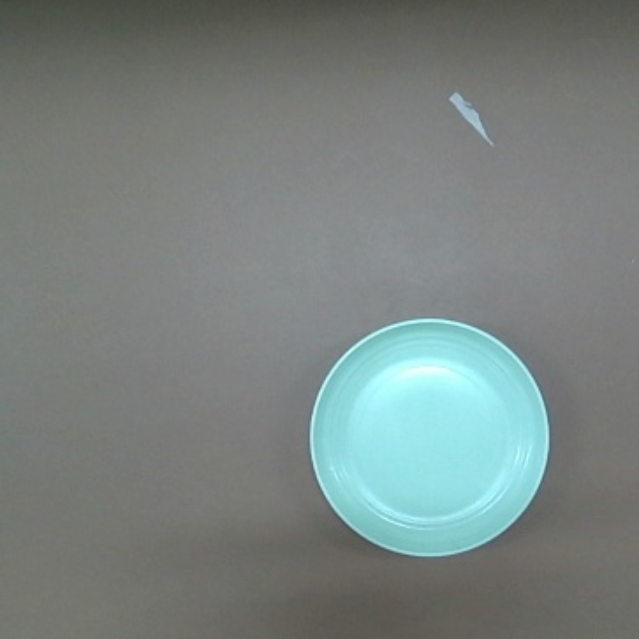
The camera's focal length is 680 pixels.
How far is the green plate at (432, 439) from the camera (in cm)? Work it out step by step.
Real size ≈ 19.7 cm
Edges: (310, 437), (548, 437)
Apparent size = 548 - 310 = 238 px
Depth = focal length · real size / apparent size = 680 · 19.7 / 238 = 56.3 cm
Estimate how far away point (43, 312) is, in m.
0.58
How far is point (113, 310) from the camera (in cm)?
58.1
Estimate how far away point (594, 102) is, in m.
0.57
